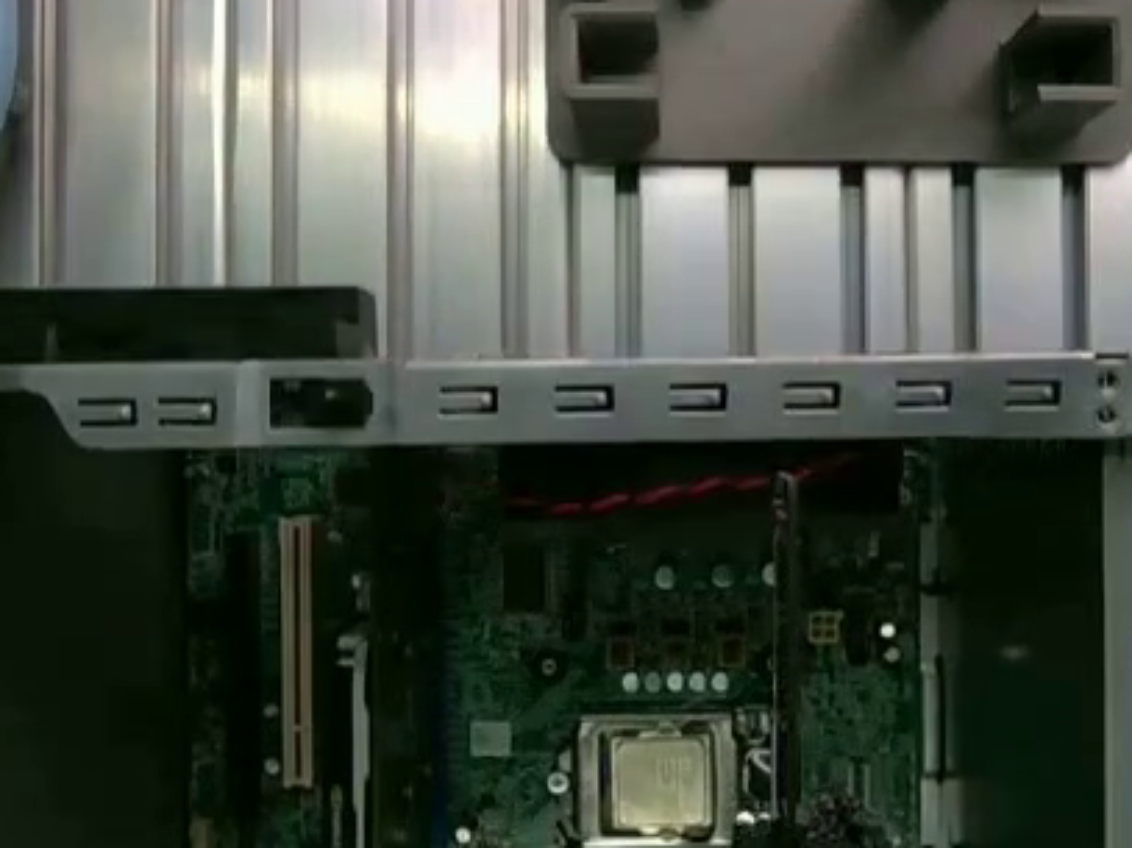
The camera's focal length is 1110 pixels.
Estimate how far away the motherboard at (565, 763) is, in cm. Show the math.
Real span ~ 24.3 cm
Edge pixels: (190, 763), (922, 763)
Span in pixels = 922 - 190 = 732 px
Depth = focal length * real span / span in pixels = 1110 * 24.3 / 732 = 36.8 cm
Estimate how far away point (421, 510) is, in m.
0.339
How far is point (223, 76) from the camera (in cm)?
37.9
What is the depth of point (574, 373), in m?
0.212
